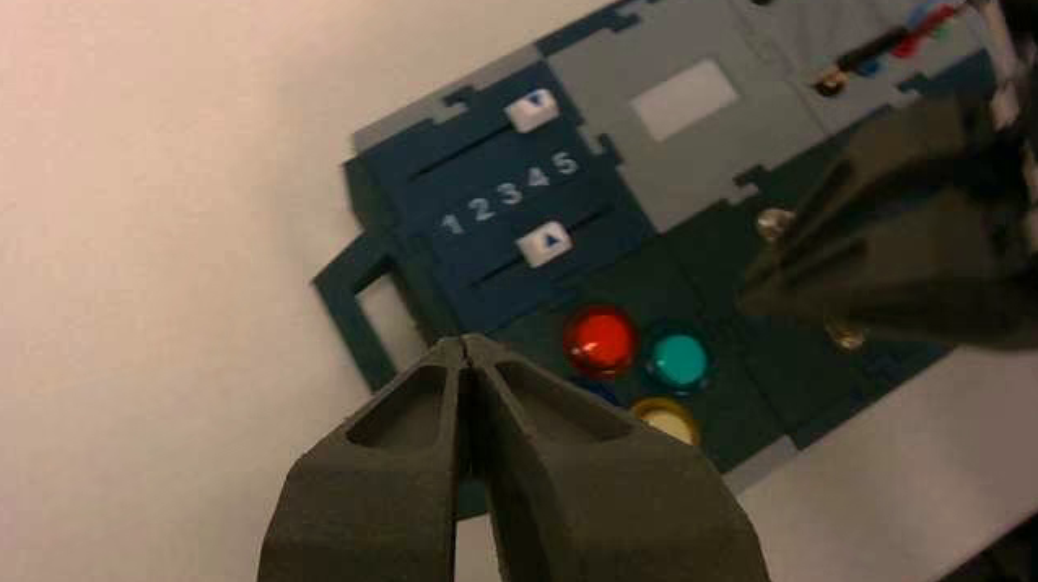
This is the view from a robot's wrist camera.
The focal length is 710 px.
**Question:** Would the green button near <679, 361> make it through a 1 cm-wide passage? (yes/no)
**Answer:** no

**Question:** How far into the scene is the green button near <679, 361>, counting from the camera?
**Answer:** ~30.6 cm

